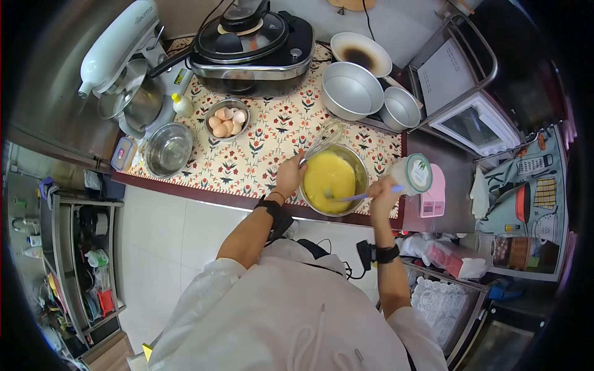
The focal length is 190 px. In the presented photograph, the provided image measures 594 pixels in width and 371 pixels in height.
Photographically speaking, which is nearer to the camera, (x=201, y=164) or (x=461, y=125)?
(x=201, y=164)

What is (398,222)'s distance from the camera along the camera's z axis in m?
0.613

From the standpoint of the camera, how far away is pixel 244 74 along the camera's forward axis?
0.545 meters

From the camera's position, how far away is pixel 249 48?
0.458 metres

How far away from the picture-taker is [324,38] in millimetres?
688

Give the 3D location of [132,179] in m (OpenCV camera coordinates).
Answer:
(-0.607, -0.023, 0.529)

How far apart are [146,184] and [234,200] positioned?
352 millimetres

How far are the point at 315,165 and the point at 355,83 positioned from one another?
0.355 meters

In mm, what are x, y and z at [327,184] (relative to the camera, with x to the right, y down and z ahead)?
(108, -2, 593)

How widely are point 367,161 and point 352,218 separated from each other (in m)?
0.206

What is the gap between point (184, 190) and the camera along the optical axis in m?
0.555

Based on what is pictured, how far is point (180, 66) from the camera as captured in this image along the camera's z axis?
1.783ft

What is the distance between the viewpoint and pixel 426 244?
102.0 cm

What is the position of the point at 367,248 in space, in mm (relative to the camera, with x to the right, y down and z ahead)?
(165, 140, 383)

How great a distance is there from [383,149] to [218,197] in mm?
597

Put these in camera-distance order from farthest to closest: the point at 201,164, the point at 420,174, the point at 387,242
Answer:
the point at 201,164, the point at 420,174, the point at 387,242

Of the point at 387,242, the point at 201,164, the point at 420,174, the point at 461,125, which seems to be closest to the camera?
the point at 387,242

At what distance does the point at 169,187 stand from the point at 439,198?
1.040 meters

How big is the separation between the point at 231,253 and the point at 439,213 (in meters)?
0.803

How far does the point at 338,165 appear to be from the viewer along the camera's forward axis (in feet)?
1.916

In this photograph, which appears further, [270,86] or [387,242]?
[270,86]

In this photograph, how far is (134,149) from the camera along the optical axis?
1.744 ft
